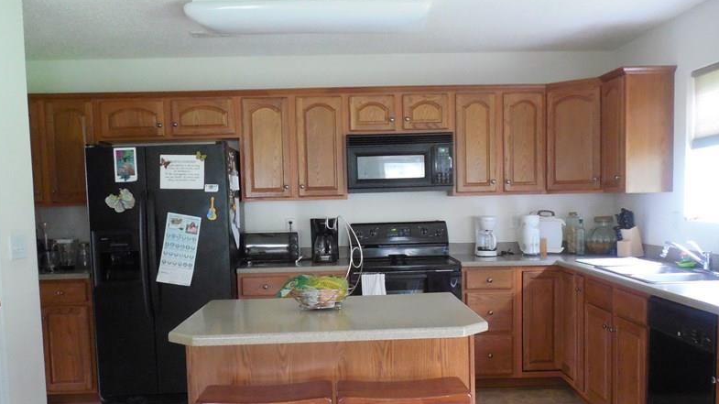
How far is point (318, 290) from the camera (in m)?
2.835
